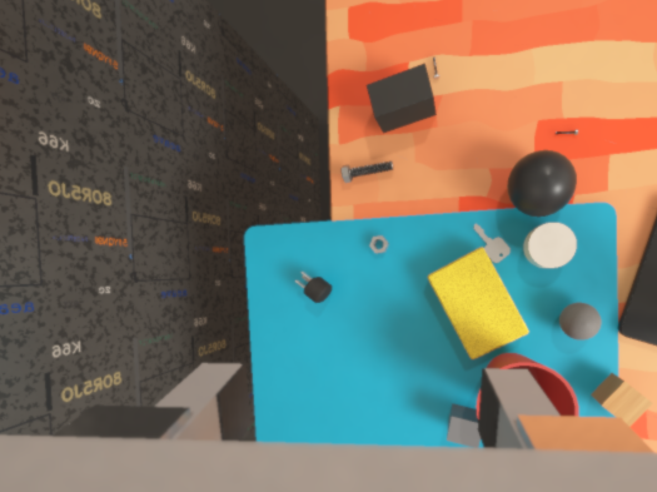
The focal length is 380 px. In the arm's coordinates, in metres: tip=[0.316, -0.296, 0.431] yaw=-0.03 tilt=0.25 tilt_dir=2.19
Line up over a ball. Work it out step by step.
Ball: pixel (580, 321)
Spot straight below the gripper: (434, 300)
Gap right in the image ~ 0.149 m
Gap up in the image ~ -0.014 m
Image right, in the arm's axes = (cos(yaw), sin(yaw)) = (cos(-0.03), sin(-0.03)) = (1.000, -0.030)
Image up, in the arm's axes = (-sin(yaw), cos(yaw)) = (0.030, 1.000)
Move = gap right * image right + gap up * image up = 0.149 * (1.000, -0.030) + (-0.014) * (0.030, 1.000) = (0.149, -0.018) m
Goal = tip + move = (0.316, -0.296) + (0.149, -0.018) = (0.465, -0.314) m
Distance to move = sqrt(0.149**2 + (-0.018)**2) = 0.150 m
Lined up already (within 0.02 m)? 0.150 >= 0.02, so no
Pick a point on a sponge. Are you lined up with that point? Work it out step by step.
Sponge: pixel (477, 303)
Spot straight below the gripper: (434, 300)
Gap right in the image ~ 0.048 m
Gap up in the image ~ 0.000 m
Image right, in the arm's axes = (cos(yaw), sin(yaw)) = (cos(-0.03), sin(-0.03)) = (1.000, -0.030)
Image up, in the arm's axes = (-sin(yaw), cos(yaw)) = (0.030, 1.000)
Move = gap right * image right + gap up * image up = 0.048 * (1.000, -0.030) + 0.000 * (0.030, 1.000) = (0.048, -0.001) m
Goal = tip + move = (0.316, -0.296) + (0.048, -0.001) = (0.364, -0.297) m
Distance to move = sqrt(0.048**2 + (-0.001)**2) = 0.048 m
Lined up (within 0.02 m)? 0.048 >= 0.02, so no
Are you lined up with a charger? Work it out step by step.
Charger: pixel (315, 288)
Spot straight below the gripper: (434, 300)
Gap right in the image ~ -0.135 m
Gap up in the image ~ 0.014 m
Image right, in the arm's axes = (cos(yaw), sin(yaw)) = (cos(-0.03), sin(-0.03)) = (1.000, -0.030)
Image up, in the arm's axes = (-sin(yaw), cos(yaw)) = (0.030, 1.000)
Move = gap right * image right + gap up * image up = -0.135 * (1.000, -0.030) + 0.014 * (0.030, 1.000) = (-0.135, 0.018) m
Goal = tip + move = (0.316, -0.296) + (-0.135, 0.018) = (0.181, -0.278) m
Distance to move = sqrt((-0.135)**2 + 0.018**2) = 0.136 m
Lined up (within 0.02 m)? 0.136 >= 0.02, so no
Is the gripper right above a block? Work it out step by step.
Block: pixel (463, 426)
Spot straight below the gripper: (434, 300)
Gap right in the image ~ 0.036 m
Gap up in the image ~ -0.132 m
Image right, in the arm's axes = (cos(yaw), sin(yaw)) = (cos(-0.03), sin(-0.03)) = (1.000, -0.030)
Image up, in the arm's axes = (-sin(yaw), cos(yaw)) = (0.030, 1.000)
Move = gap right * image right + gap up * image up = 0.036 * (1.000, -0.030) + (-0.132) * (0.030, 1.000) = (0.032, -0.133) m
Goal = tip + move = (0.316, -0.296) + (0.032, -0.133) = (0.348, -0.429) m
Distance to move = sqrt(0.032**2 + (-0.133)**2) = 0.137 m
Lined up (within 0.02 m)? 0.137 >= 0.02, so no
